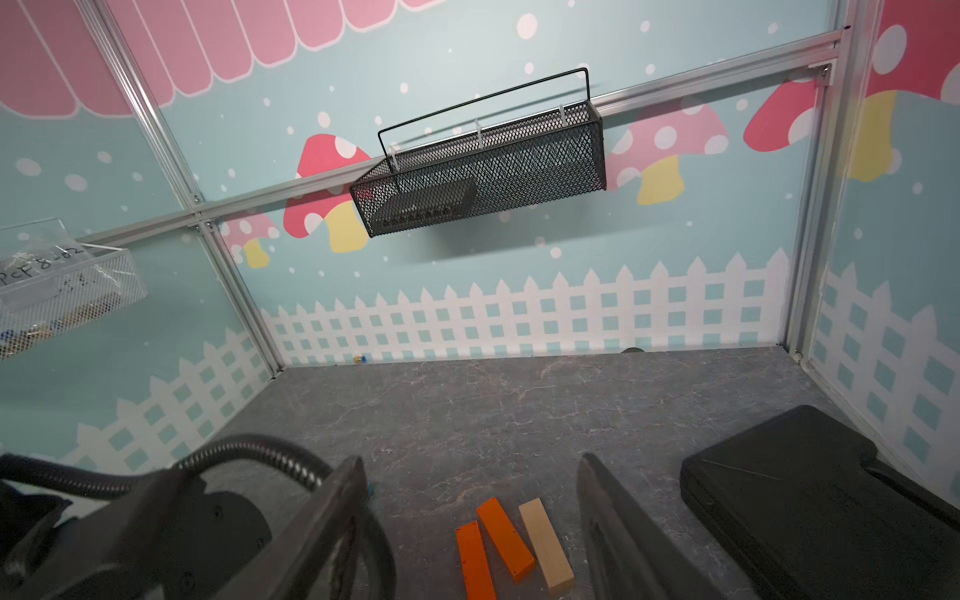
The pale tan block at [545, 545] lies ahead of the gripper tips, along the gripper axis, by 16.4 cm.
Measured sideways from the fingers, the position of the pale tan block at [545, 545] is 8.4 cm to the right.
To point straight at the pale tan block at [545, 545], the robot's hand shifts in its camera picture down.
